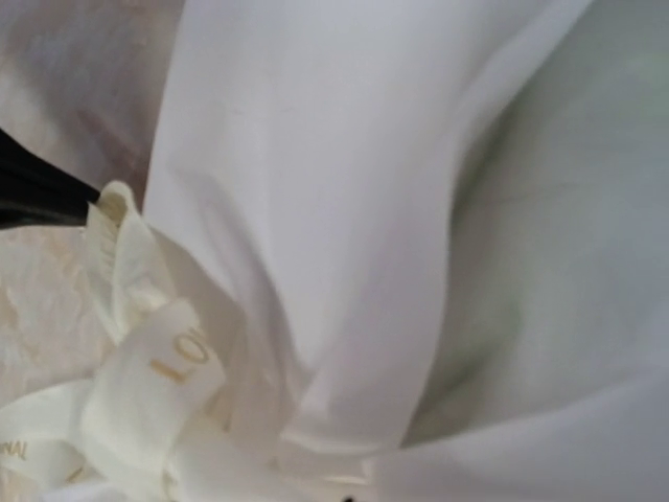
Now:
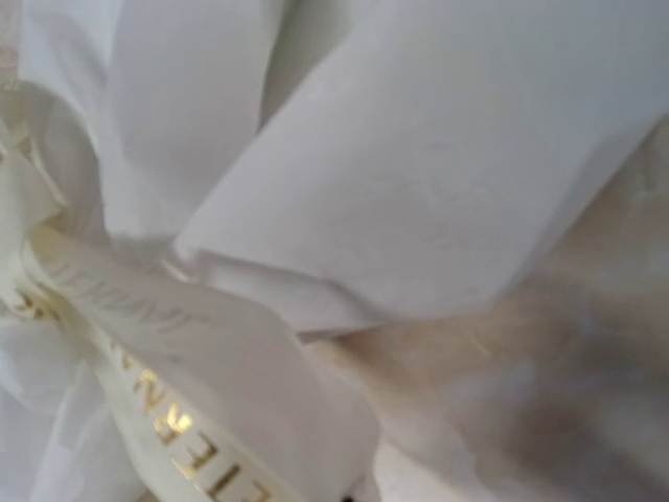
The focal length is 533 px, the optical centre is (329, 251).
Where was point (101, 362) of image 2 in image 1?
out of view
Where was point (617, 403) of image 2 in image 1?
out of view
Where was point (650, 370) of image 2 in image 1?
out of view
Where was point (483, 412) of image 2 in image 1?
out of view
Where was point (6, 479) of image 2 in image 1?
out of view
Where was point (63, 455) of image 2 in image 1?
out of view
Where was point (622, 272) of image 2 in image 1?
out of view
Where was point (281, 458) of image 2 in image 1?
out of view
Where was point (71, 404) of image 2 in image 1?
out of view
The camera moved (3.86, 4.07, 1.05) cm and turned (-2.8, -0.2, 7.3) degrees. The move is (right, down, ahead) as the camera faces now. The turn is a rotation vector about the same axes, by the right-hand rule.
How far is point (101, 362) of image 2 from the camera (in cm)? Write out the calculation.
In image 1: out of view, so can't triangulate
Depth ≈ 11.2 cm
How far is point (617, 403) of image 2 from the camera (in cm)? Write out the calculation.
In image 1: out of view, so can't triangulate
Depth ≈ 11.2 cm
